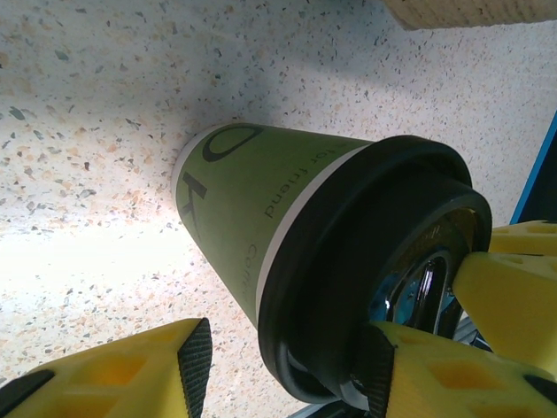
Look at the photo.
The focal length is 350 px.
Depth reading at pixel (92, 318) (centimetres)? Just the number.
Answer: 16.9
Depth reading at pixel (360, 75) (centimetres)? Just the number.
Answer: 21.9
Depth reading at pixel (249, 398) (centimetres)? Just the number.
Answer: 27.1
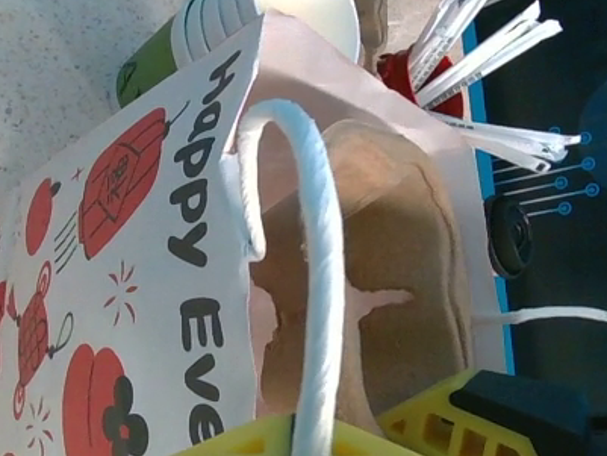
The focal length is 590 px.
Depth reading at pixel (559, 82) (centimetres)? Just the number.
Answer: 85.0
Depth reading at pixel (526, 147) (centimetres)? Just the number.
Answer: 49.1
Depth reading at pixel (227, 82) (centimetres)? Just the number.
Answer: 15.7
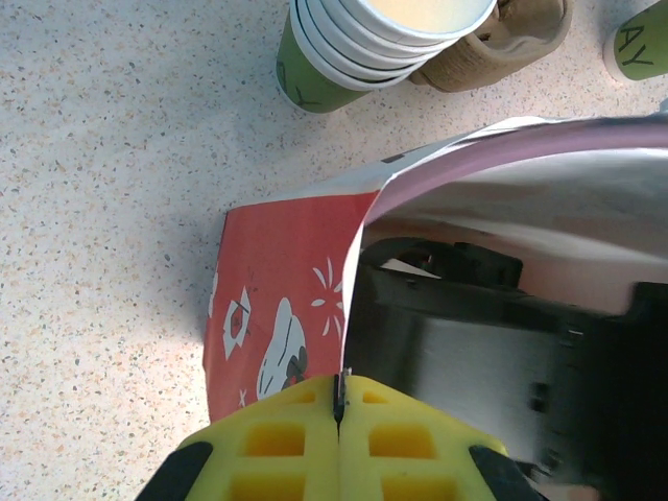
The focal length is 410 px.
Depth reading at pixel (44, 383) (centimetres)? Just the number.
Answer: 28.0
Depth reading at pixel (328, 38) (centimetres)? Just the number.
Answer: 20.6
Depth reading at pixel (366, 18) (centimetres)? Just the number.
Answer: 17.5
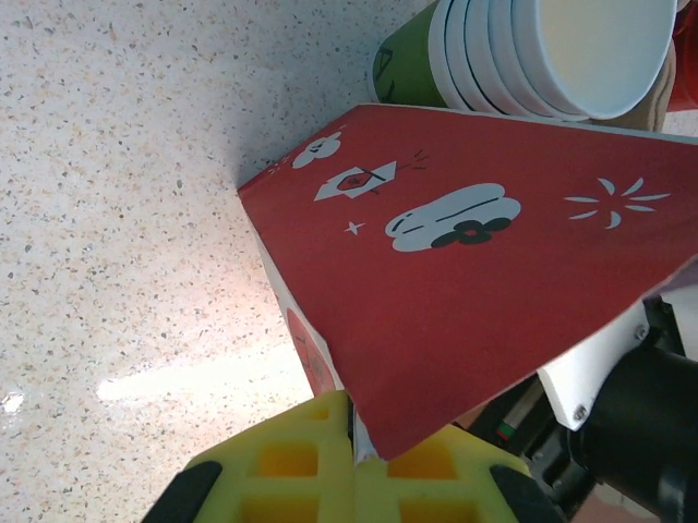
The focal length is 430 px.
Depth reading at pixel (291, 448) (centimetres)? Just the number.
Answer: 7.0
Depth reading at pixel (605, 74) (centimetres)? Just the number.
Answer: 19.1
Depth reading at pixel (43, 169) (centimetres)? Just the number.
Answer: 24.7
